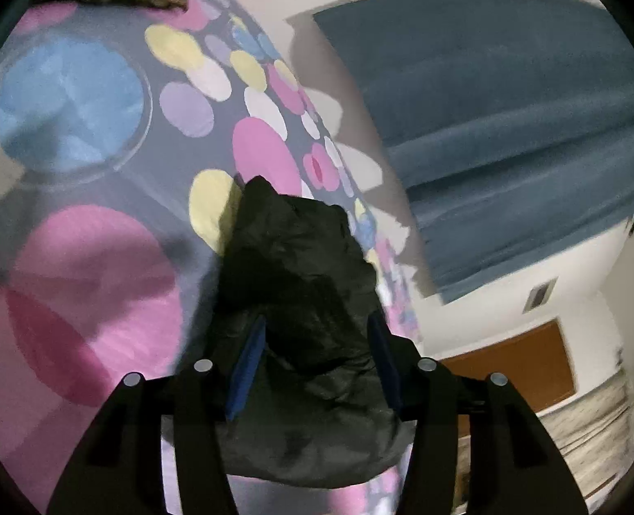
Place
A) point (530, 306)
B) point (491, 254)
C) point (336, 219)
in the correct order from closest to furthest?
point (336, 219) < point (491, 254) < point (530, 306)

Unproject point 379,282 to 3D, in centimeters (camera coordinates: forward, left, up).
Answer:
(69.9, -17.6, -7.0)

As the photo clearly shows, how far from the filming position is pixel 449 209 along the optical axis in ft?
2.790

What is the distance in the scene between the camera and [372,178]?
0.905 metres

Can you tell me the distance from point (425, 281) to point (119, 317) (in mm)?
1478

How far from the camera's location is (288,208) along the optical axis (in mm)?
275

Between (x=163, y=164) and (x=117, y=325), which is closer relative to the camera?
(x=117, y=325)

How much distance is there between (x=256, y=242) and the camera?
8.59 inches

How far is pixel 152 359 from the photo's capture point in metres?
0.119

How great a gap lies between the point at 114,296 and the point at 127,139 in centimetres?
11.8

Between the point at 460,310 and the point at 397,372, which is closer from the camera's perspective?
the point at 397,372

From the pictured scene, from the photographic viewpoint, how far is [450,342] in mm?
2055

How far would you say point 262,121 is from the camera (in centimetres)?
34.7

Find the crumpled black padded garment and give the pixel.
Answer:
(301, 300)

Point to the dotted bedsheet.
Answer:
[71,276]

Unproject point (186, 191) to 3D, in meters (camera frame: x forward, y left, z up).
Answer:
(0.186, 0.109, 0.055)

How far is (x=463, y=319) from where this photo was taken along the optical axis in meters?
1.730

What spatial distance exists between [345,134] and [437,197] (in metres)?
0.387

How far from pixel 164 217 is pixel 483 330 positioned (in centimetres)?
248.6
